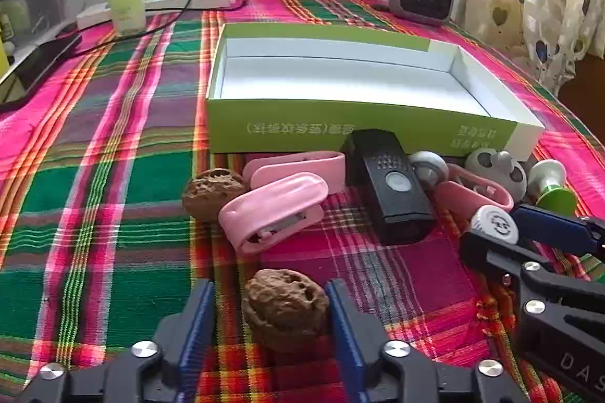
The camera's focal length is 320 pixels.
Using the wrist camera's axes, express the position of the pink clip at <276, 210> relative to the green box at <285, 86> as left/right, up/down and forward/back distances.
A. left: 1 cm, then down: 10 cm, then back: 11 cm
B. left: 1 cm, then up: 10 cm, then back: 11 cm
A
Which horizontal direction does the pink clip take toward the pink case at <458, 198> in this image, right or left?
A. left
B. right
B
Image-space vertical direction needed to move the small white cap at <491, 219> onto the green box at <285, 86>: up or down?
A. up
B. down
A
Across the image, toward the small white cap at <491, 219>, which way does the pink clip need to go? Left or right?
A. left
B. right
B
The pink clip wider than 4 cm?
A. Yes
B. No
B
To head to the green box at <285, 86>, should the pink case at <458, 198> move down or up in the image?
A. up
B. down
A
